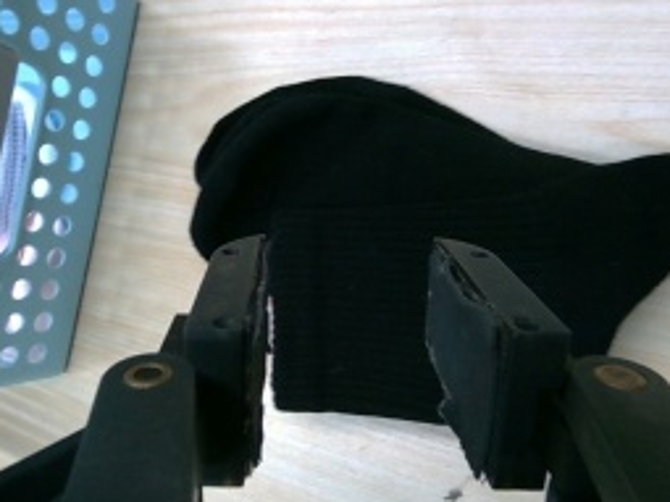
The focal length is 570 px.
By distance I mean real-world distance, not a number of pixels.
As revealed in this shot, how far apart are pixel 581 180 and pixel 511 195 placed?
22 mm

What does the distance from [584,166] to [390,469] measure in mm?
126

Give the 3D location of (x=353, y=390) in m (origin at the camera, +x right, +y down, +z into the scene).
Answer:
(0.006, 0.051, 0.208)

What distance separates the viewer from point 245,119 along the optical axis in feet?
0.724

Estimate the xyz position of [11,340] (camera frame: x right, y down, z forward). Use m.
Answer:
(-0.141, 0.039, 0.239)

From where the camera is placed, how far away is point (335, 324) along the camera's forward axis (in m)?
0.210

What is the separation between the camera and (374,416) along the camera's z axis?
206 mm

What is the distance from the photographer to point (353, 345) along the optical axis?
0.682 feet

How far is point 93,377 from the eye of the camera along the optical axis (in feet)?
0.879

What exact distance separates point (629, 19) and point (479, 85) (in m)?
0.050

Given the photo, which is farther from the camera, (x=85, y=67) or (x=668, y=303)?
(x=85, y=67)

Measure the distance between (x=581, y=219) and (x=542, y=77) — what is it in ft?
0.177

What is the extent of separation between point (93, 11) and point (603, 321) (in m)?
0.241

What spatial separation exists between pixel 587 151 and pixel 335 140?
3.39 inches

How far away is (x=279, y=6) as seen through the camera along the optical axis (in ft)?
0.805

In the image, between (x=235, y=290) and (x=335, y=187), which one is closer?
(x=235, y=290)

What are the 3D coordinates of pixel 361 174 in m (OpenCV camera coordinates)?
(0.009, -0.028, 0.209)

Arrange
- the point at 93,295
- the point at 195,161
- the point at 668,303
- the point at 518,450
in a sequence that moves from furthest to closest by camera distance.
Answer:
the point at 93,295 > the point at 195,161 > the point at 668,303 > the point at 518,450

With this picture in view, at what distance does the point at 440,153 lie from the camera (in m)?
0.202

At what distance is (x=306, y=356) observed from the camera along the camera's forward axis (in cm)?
21.2

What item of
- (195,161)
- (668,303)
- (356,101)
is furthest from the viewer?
(195,161)

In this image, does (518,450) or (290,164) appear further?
(290,164)

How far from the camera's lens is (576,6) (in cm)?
20.0
